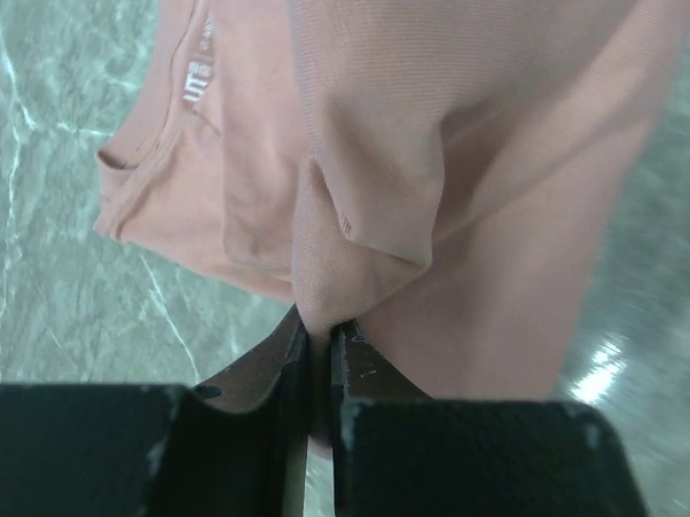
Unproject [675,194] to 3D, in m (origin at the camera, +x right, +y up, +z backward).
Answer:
(0.133, 0.026, -0.179)

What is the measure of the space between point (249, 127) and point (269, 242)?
0.201 ft

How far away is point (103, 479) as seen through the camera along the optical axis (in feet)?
0.10

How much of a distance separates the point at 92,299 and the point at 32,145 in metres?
0.12

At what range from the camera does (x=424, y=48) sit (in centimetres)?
9.8

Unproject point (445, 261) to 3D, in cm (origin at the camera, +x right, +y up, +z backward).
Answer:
(3.9, -0.1, -17.6)

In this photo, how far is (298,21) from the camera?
9.4 centimetres

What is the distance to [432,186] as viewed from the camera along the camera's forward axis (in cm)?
12.1

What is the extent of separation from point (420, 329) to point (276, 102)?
0.13 metres

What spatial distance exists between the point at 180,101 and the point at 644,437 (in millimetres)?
279

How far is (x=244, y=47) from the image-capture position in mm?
233

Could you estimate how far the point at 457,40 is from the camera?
10.2 cm

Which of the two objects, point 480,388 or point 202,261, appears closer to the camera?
point 480,388

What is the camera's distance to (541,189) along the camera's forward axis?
6.65 inches

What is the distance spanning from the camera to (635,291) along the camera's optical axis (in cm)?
18.5

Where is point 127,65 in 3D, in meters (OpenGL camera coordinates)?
(-0.133, 0.118, -0.272)

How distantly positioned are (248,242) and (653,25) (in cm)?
18.6

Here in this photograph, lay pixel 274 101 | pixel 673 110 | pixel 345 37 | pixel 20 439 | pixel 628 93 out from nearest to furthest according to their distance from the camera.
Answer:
pixel 20 439 < pixel 345 37 < pixel 628 93 < pixel 673 110 < pixel 274 101

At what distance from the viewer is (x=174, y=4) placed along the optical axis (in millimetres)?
254

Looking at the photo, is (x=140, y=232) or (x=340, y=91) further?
(x=140, y=232)

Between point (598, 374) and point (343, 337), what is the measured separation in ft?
0.45

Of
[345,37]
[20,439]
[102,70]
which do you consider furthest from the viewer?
[102,70]

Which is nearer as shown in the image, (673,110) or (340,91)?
(340,91)
